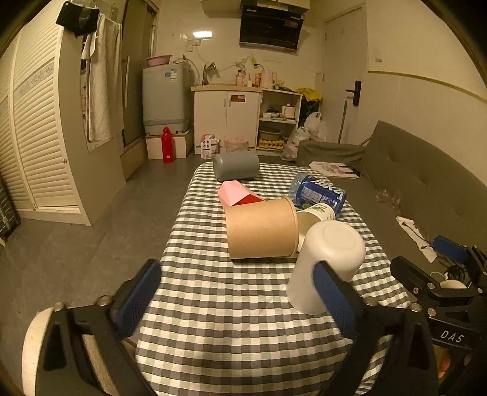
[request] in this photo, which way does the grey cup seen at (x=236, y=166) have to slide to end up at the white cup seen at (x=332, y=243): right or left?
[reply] right
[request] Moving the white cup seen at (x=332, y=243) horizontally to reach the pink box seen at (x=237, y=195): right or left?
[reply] left
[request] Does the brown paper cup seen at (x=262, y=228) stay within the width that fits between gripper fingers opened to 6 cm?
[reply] no
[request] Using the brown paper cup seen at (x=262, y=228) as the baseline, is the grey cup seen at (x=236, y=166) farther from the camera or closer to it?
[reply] farther
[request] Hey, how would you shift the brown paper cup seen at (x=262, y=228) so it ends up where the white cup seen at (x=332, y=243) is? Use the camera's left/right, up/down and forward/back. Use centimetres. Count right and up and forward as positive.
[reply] 5.7, -0.8, -6.7
